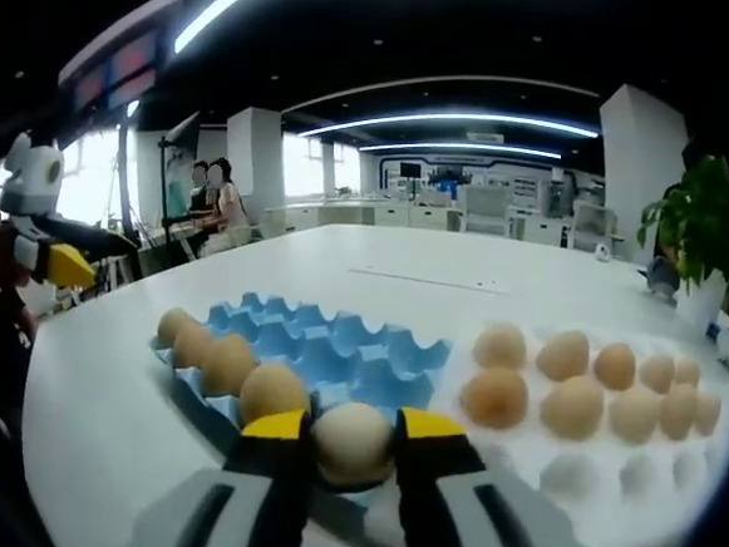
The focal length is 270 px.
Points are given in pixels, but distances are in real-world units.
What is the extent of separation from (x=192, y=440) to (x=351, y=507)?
0.112 metres

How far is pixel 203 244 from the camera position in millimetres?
2007

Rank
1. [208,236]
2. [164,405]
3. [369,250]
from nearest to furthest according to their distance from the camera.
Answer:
[164,405] → [369,250] → [208,236]

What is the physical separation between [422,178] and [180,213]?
5.394 metres

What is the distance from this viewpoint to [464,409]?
12.1 centimetres

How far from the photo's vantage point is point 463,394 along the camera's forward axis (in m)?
0.130

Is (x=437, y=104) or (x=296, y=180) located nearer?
(x=437, y=104)

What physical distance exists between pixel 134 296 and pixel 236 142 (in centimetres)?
443.9

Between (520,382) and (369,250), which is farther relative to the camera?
(369,250)

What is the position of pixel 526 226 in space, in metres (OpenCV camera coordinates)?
(1.514, -0.459, 2.109)

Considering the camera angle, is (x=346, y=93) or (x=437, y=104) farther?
(x=437, y=104)

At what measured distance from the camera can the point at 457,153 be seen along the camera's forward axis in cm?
576.9

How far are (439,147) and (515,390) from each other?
6671mm

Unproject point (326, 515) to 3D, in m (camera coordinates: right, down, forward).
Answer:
(-0.017, 0.117, 0.087)

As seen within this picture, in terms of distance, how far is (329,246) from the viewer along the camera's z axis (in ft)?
2.300

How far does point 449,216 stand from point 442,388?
2.508 metres

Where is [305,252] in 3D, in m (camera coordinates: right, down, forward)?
(-0.146, -0.052, 0.643)

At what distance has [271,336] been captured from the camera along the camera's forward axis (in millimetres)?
207

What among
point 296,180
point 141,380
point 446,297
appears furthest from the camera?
point 296,180

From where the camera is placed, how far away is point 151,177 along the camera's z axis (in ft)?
10.365

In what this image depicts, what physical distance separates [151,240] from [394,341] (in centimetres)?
215.1

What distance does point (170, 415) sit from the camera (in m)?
0.136

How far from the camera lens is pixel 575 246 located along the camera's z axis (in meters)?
1.882
